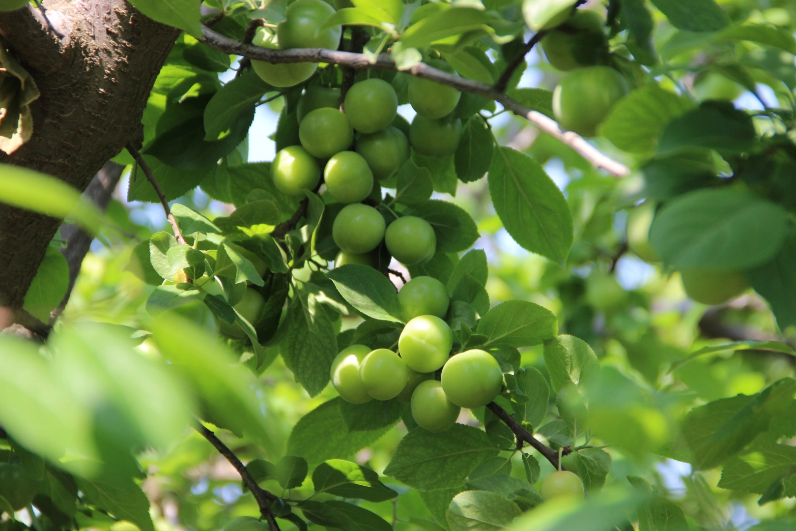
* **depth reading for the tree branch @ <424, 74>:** 53.1cm
